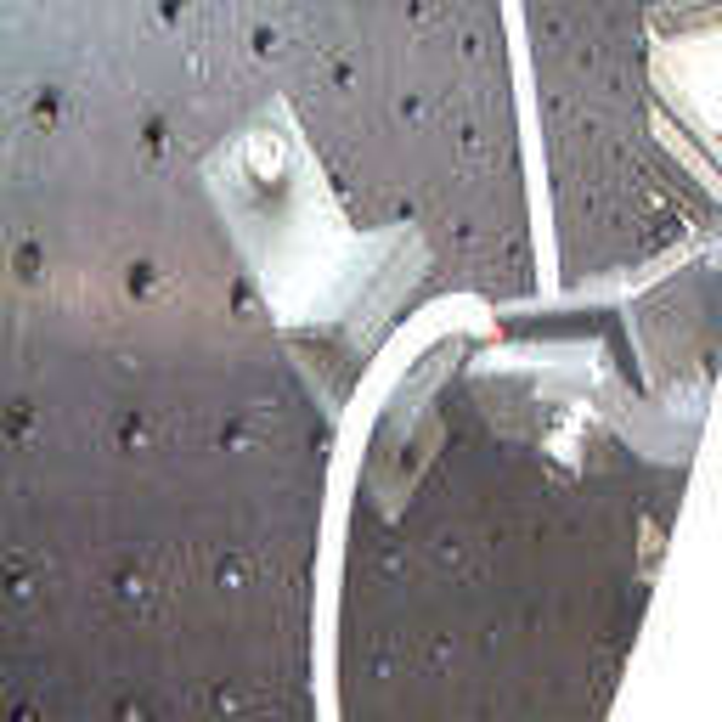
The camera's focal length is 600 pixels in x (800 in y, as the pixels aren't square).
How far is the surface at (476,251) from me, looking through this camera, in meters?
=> 0.185
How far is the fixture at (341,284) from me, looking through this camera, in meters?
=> 0.133
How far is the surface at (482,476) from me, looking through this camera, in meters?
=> 0.188
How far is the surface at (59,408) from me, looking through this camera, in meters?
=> 0.111
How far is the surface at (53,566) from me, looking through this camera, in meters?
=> 0.109
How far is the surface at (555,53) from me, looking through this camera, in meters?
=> 0.216
